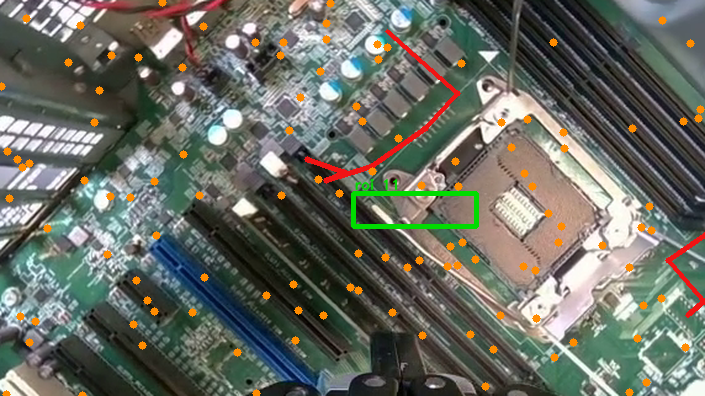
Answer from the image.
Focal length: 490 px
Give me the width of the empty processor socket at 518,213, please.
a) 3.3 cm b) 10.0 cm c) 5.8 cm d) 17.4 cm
c) 5.8 cm
